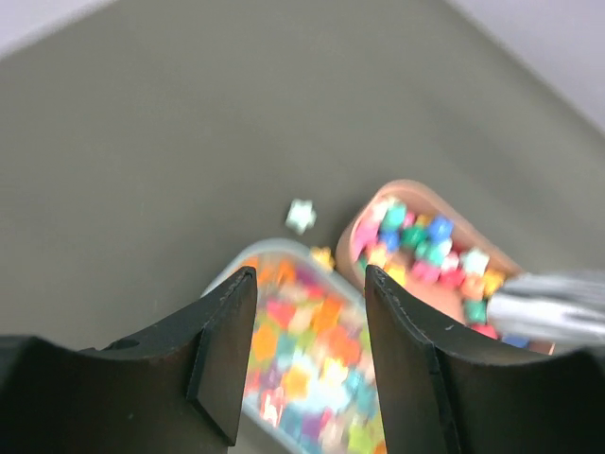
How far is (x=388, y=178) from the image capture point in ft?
1.168

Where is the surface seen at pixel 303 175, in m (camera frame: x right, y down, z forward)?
(-0.003, -0.046, 0.330)

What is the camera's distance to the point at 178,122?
12.28 inches

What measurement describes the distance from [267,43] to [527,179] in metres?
0.320

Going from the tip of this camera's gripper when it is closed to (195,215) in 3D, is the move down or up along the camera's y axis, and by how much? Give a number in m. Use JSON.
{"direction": "up", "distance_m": 0.029}

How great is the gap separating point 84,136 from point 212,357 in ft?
0.886

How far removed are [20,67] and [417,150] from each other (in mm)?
354

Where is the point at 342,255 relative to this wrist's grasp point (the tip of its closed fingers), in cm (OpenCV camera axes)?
(2.6, 0.3, 13.6)

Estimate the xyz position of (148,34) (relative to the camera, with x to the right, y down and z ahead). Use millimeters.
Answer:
(-144, -175, 332)

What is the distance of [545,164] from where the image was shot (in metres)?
0.431

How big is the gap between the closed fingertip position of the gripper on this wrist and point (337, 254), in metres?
0.148

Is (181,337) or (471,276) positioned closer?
(181,337)

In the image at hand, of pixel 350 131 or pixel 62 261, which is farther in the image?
pixel 350 131

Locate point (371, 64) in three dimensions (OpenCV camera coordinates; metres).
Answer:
(0.070, -0.177, 0.400)

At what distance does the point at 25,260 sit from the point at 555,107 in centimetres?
58.7

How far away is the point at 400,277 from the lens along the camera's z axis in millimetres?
304

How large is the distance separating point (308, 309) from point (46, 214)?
0.199 metres

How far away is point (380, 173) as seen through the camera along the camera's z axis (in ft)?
1.164

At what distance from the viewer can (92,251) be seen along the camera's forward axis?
260 millimetres

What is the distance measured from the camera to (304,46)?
0.381 m

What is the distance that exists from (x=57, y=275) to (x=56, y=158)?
9.0 cm

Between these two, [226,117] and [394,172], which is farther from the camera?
[394,172]

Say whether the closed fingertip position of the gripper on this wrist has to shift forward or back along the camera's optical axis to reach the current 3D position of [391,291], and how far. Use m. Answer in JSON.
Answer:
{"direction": "back", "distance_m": 0.036}

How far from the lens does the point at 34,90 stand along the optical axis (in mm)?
286

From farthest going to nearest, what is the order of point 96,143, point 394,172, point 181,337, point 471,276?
point 394,172, point 471,276, point 96,143, point 181,337

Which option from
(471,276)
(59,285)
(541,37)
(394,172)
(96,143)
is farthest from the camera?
(541,37)

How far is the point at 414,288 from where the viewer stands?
0.317 metres
